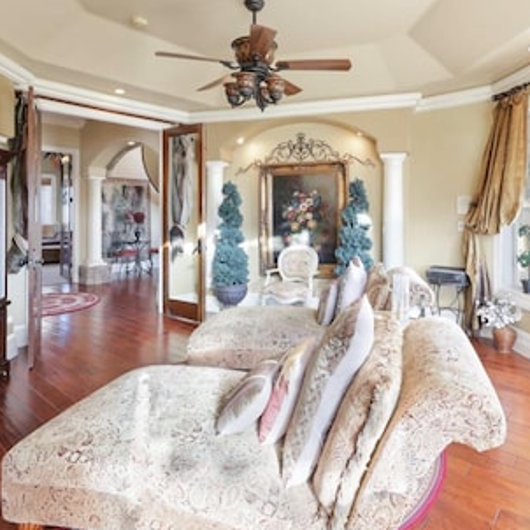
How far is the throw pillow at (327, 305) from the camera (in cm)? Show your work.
Edges: (333, 280), (323, 325)
Real span ≈ 36.0 cm
Apparent span = √((333 - 323)² + (325 - 280)²) = 46 px
Focal length ≈ 430 px
Distance = focal length · real span / apparent span = 430 · 36.0 / 46 = 336.5 cm
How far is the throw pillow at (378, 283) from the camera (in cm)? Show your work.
Edges: (378, 263), (378, 310)
Real span ≈ 32.0 cm
Apparent span = 310 - 263 = 47 px
Distance = focal length · real span / apparent span = 430 · 32.0 / 47 = 292.8 cm
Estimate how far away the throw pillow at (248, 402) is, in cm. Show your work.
Edges: (273, 359), (224, 436)
Real span ≈ 39.0 cm
Apparent span = √((273 - 224)² + (436 - 359)²) = 91 px
Distance = focal length · real span / apparent span = 430 · 39.0 / 91 = 184.3 cm
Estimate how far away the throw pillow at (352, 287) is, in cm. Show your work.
Edges: (354, 257), (350, 306)
Real span ≈ 36.0 cm
Apparent span = √((354 - 350)² + (306 - 257)²) = 49 px
Distance = focal length · real span / apparent span = 430 · 36.0 / 49 = 315.9 cm
